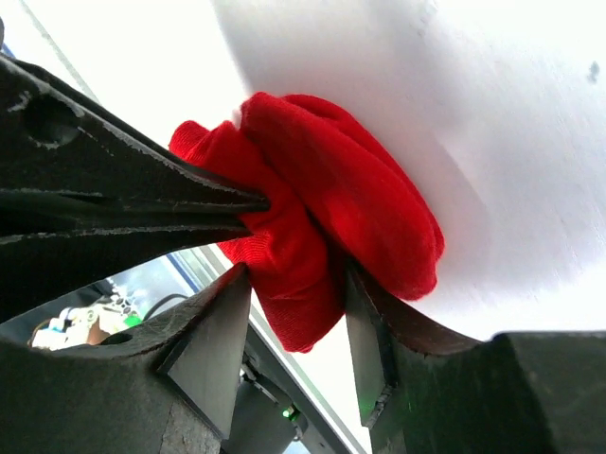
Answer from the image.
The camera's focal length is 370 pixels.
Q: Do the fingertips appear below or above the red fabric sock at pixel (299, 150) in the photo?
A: below
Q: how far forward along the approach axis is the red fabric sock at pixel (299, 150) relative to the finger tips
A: 0.2 inches
